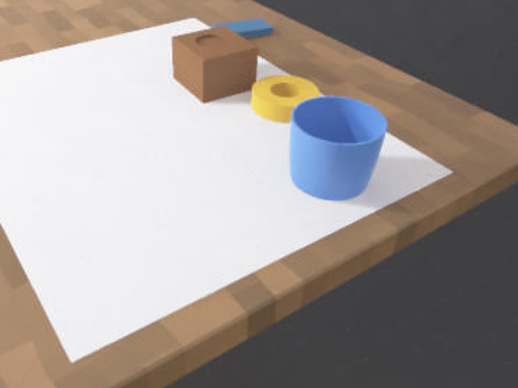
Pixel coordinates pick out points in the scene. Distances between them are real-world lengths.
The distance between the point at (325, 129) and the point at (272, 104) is 72 millimeters.
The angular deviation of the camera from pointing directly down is 51 deg.
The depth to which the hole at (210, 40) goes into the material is 4 millimeters.
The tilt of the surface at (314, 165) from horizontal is 86 deg.
